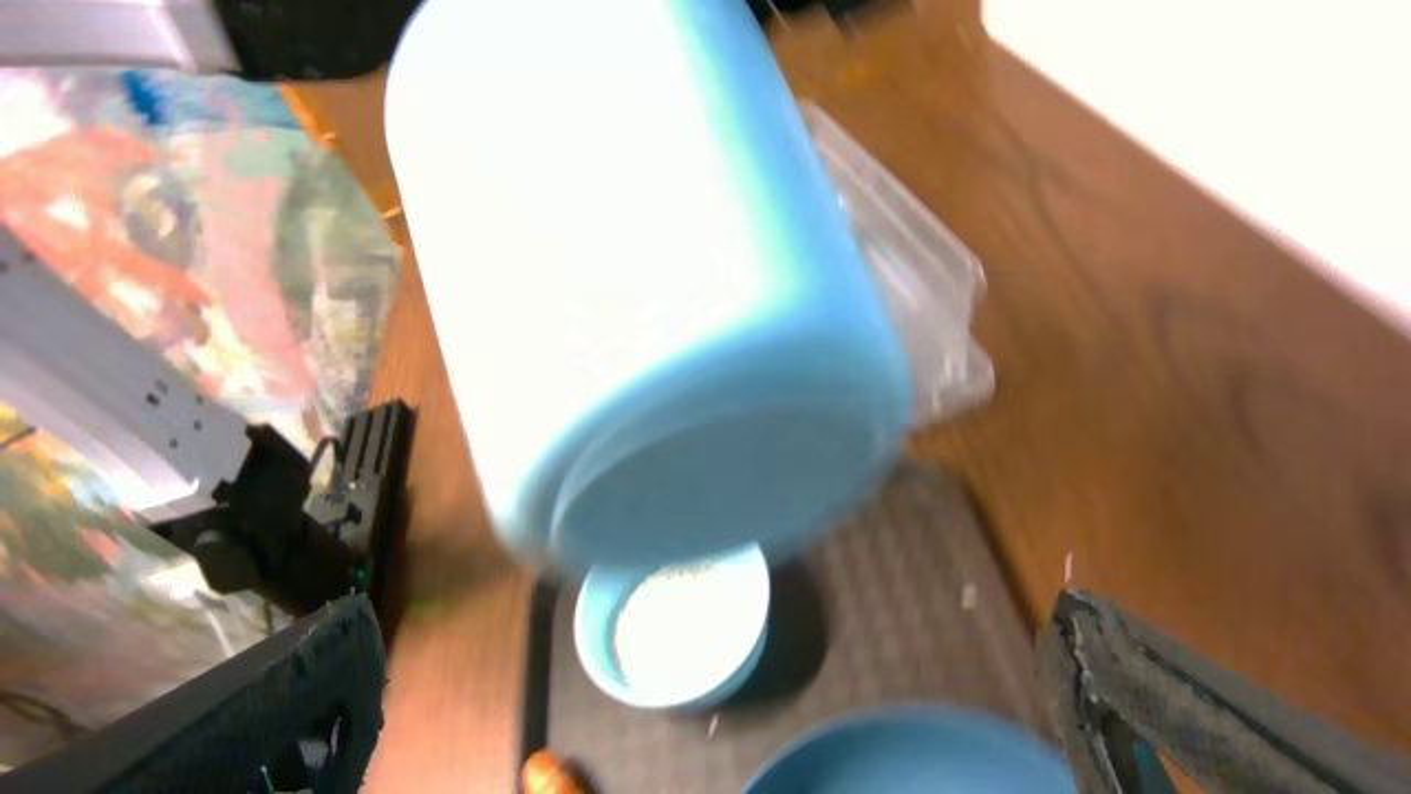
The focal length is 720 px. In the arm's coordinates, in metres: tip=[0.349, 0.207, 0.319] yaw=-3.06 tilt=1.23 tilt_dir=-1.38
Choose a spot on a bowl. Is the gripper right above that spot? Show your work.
Bowl: pixel (669, 620)
Going straight down, the gripper lands: below the picture
Offset right in the picture ≈ -0.118 m
Offset up in the picture ≈ 0.176 m
Picture right, in the arm's axes = (cos(yaw), sin(yaw)) = (cos(-3.06), sin(-3.06)) = (-0.997, -0.082)
Picture up, in the arm's axes = (-sin(yaw), cos(yaw)) = (0.082, -0.997)
Move = offset right × picture right + offset up × picture up = -0.118 × (-0.997, -0.082) + 0.176 × (0.082, -0.997) = (0.132, -0.166) m
Goal = tip + move = (0.349, 0.207) + (0.132, -0.166) = (0.481, 0.041) m
Length of the move = √(0.132² + (-0.166)²) = 0.212 m
Lined up (within 0.02 m)? 0.212 ≥ 0.02, so no
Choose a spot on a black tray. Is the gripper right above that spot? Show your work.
Black tray: pixel (894, 616)
Going straight down, the gripper lands: below the picture
Offset right in the picture ≈ 0.019 m
Offset up in the picture ≈ 0.164 m
Picture right, in the arm's axes = (cos(yaw), sin(yaw)) = (cos(-3.06), sin(-3.06)) = (-0.997, -0.082)
Picture up, in the arm's axes = (-sin(yaw), cos(yaw)) = (0.082, -0.997)
Move = offset right × picture right + offset up × picture up = 0.019 × (-0.997, -0.082) + 0.164 × (0.082, -0.997) = (-0.005, -0.165) m
Goal = tip + move = (0.349, 0.207) + (-0.005, -0.165) = (0.344, 0.042) m
Length of the move = √((-0.005)² + (-0.165)²) = 0.165 m
Lined up (within 0.02 m)? 0.165 ≥ 0.02, so no
